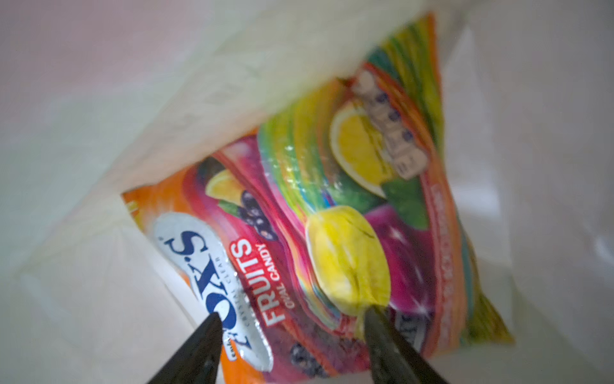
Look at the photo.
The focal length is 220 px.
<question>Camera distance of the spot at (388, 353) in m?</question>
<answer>0.068 m</answer>
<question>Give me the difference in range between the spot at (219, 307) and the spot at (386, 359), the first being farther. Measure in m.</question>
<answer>0.038 m</answer>
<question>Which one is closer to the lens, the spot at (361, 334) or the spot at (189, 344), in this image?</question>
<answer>the spot at (189, 344)</answer>
